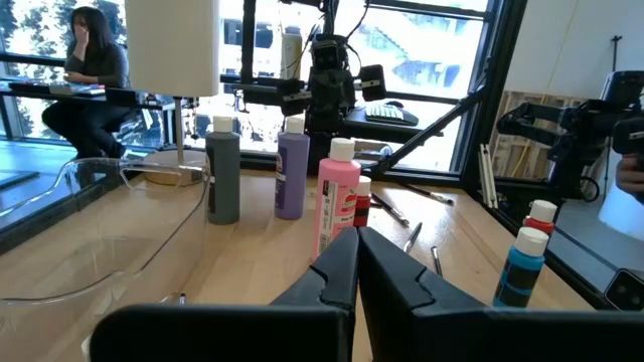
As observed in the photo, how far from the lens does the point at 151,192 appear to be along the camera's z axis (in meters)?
0.583

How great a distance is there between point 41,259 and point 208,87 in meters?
0.369

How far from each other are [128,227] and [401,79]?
340.9 centimetres

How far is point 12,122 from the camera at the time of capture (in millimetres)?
3201

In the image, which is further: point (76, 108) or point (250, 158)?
point (76, 108)

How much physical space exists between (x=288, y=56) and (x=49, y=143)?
3255 millimetres

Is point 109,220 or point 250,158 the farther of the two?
point 250,158

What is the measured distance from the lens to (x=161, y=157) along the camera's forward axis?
2.241 ft

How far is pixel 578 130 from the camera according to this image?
2.350 feet

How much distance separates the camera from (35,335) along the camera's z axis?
0.280m

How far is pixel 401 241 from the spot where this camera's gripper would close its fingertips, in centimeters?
41.3

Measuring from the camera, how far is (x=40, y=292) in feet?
1.079

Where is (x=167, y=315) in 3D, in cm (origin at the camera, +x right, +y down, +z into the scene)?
(-1.7, 1.4, 3.5)

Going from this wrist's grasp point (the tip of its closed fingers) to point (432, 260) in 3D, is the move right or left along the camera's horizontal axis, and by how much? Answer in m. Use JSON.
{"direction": "right", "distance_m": 0.141}

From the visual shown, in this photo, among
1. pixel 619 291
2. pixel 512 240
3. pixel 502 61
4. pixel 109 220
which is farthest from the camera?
pixel 502 61

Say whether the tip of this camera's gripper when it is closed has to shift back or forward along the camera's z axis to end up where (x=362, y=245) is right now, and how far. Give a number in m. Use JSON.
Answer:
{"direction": "back", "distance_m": 0.020}

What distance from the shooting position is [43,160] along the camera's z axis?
289.5 centimetres

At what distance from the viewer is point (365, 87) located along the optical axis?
0.583m

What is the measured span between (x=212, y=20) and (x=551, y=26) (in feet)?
12.012

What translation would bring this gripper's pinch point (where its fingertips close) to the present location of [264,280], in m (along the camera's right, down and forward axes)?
(-0.082, 0.094, 0.273)

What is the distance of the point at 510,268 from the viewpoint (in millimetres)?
356

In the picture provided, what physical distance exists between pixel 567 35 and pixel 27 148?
17.565ft

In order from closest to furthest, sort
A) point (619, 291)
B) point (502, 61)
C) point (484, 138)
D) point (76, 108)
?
point (619, 291)
point (502, 61)
point (484, 138)
point (76, 108)

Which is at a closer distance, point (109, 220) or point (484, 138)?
point (109, 220)

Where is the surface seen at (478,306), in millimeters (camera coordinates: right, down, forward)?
(27, 22, 57)

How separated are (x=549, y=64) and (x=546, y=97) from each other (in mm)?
311

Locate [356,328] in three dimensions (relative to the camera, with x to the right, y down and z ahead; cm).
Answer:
(3.2, 14.5, 32.6)
